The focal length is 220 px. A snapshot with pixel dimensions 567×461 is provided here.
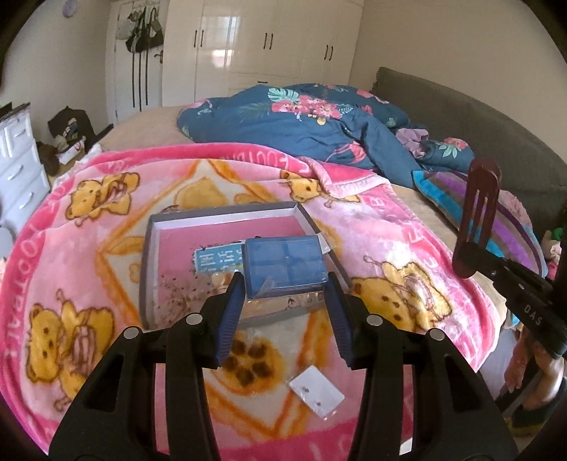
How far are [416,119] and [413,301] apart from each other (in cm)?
173.1

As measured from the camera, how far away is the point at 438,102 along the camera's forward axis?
1232 mm

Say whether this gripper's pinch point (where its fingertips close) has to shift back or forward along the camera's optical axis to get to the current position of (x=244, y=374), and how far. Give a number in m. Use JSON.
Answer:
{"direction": "forward", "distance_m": 0.089}

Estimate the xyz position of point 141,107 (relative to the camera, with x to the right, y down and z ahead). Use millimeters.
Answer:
(-2042, -1700, 2318)

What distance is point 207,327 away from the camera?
0.233 ft

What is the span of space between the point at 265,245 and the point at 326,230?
14.08 inches

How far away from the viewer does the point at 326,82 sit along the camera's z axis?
7.886ft

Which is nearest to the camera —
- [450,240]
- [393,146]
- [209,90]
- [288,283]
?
[288,283]

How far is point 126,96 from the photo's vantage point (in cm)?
209.6

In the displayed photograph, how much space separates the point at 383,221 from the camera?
0.478 m

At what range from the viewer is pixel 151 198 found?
44.5 centimetres

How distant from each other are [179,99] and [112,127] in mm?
1343

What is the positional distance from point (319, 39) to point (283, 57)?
560 mm

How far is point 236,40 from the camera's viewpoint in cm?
176.7

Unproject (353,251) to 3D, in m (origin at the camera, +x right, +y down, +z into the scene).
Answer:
(0.140, 0.051, 0.418)

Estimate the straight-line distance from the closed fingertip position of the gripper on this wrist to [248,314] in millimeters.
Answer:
187

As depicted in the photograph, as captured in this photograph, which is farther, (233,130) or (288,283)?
(233,130)

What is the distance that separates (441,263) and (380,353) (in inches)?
20.58

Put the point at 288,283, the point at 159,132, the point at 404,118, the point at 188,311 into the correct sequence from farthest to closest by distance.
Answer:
the point at 404,118 → the point at 159,132 → the point at 188,311 → the point at 288,283

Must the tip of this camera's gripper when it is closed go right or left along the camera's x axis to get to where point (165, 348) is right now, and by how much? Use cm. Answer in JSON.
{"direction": "left", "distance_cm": 4.1}

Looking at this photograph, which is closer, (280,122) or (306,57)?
(280,122)

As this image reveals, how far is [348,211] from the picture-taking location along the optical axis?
509 mm

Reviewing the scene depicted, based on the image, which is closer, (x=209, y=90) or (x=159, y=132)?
(x=159, y=132)

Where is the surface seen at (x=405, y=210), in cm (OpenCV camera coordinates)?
(36.9, -4.8, 58.6)

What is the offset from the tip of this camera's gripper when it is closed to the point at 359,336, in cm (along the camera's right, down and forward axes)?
(2.7, 0.5, -6.3)

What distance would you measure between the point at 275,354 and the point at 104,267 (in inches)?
12.53

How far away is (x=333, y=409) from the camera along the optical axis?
7.61 inches
